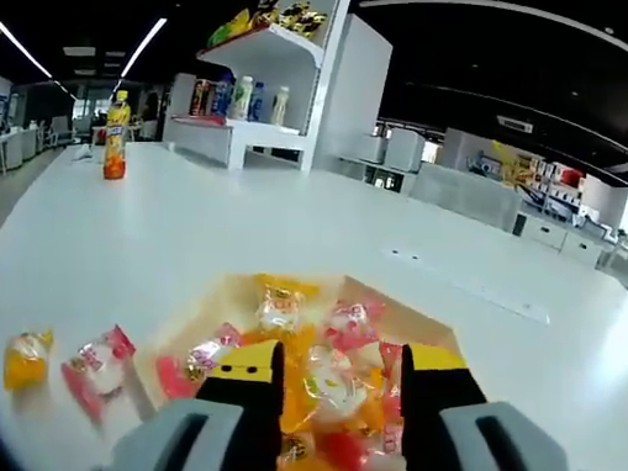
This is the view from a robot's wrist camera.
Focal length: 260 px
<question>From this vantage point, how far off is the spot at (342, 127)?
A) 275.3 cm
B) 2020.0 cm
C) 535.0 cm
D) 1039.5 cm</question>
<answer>A)</answer>
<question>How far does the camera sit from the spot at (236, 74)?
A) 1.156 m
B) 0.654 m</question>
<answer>A)</answer>
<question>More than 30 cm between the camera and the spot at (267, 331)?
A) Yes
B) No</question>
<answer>B)</answer>
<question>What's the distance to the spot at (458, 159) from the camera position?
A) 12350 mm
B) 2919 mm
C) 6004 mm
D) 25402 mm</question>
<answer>C)</answer>
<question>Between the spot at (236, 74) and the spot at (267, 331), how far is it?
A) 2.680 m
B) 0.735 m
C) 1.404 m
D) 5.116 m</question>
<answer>C)</answer>
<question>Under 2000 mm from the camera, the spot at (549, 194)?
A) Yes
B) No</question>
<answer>B)</answer>
